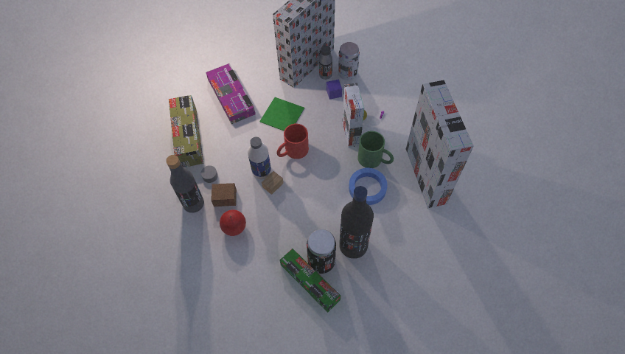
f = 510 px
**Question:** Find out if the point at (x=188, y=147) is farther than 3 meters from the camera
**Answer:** nope

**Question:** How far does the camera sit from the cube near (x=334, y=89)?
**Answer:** 1.57 meters

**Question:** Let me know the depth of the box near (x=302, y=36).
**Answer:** 1.49 meters

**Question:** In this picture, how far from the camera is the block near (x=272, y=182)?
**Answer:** 1.43 meters

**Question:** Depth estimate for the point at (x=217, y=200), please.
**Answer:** 1.39 meters

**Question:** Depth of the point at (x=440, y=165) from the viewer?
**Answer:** 1.24 meters

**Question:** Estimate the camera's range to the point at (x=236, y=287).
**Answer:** 1.31 meters

